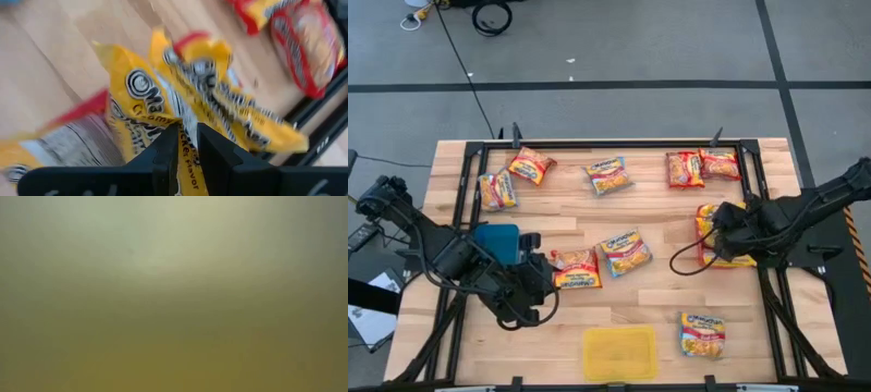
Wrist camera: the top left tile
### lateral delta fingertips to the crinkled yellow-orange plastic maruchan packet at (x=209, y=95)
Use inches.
Right by 0.7 in

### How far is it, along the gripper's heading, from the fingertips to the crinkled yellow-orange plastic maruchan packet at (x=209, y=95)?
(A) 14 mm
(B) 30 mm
B

